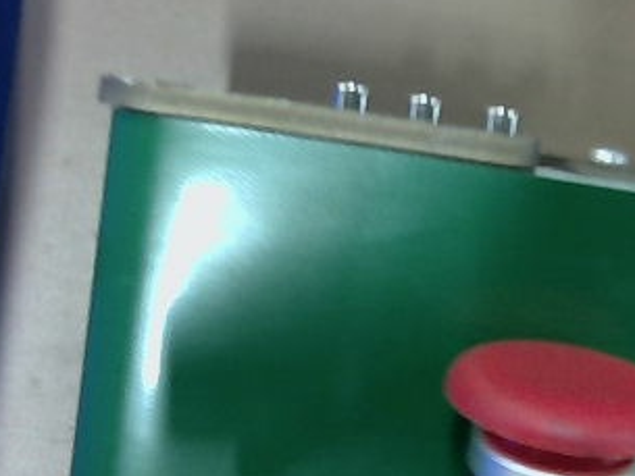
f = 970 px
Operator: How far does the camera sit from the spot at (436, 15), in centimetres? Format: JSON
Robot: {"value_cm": 23.9}
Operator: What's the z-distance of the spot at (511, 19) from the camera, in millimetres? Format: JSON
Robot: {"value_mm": 238}
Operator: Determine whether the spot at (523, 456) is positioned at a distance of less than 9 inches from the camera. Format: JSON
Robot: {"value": true}
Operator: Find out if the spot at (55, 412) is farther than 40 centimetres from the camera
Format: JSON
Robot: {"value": false}
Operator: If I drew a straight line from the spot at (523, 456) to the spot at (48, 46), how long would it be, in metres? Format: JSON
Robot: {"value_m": 0.156}
